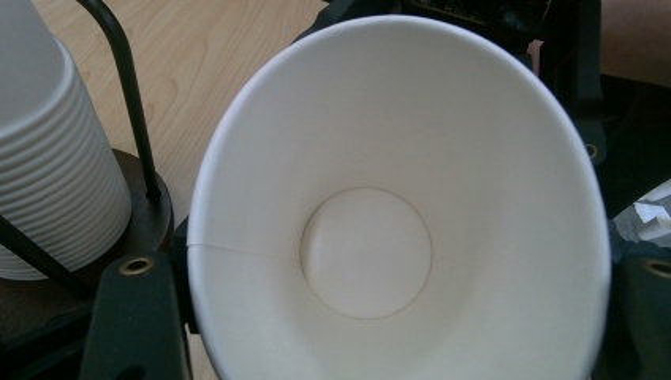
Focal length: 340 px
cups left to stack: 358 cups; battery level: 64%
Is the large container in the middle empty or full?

It is empty.

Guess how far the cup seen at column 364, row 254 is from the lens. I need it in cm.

Maybe 13.0 centimeters.

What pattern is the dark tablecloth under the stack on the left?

There is no dark tablecloth; the surface is bare, light wood-grain.

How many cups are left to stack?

358 cups

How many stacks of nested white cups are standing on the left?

There is one stack of nested white cups on the left.

